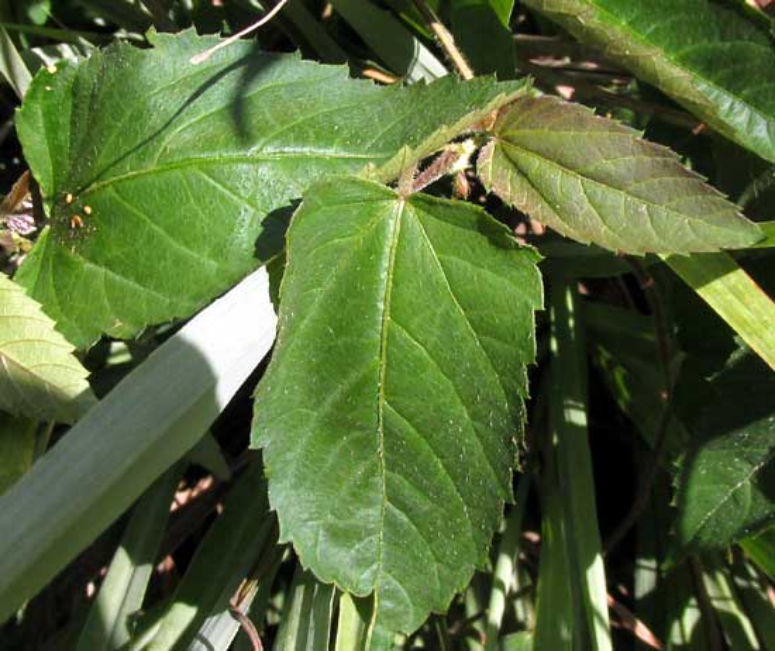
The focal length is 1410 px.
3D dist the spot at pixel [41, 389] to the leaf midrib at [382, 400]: 6.4cm
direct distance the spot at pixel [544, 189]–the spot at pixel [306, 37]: 9.7cm
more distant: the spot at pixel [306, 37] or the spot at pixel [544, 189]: the spot at pixel [306, 37]
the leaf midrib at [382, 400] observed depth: 25.5cm
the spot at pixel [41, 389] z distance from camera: 26.2cm
